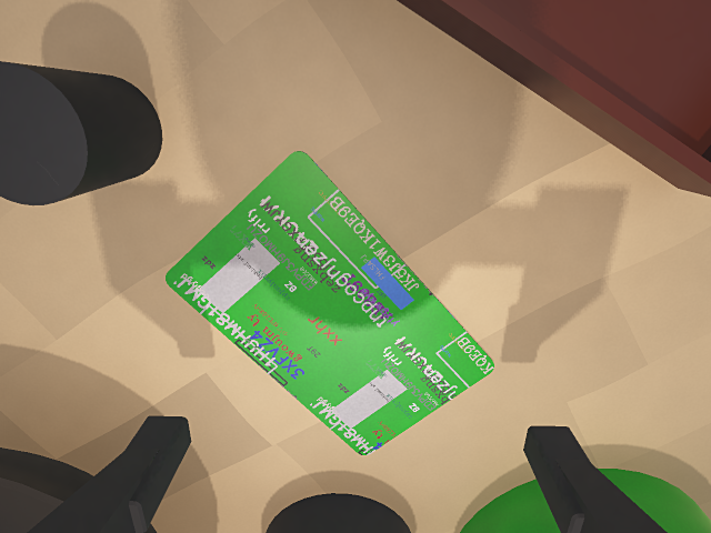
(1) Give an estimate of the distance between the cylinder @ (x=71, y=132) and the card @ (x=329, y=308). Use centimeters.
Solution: 7.2 centimetres
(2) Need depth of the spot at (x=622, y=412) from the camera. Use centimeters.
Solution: 13.3 centimetres
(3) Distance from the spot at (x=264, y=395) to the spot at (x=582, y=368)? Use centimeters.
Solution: 9.8 centimetres
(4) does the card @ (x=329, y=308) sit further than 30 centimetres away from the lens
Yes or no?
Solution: No
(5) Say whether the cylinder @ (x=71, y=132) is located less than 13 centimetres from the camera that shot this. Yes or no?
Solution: Yes
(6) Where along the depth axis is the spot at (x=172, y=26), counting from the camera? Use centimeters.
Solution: 9.6 centimetres
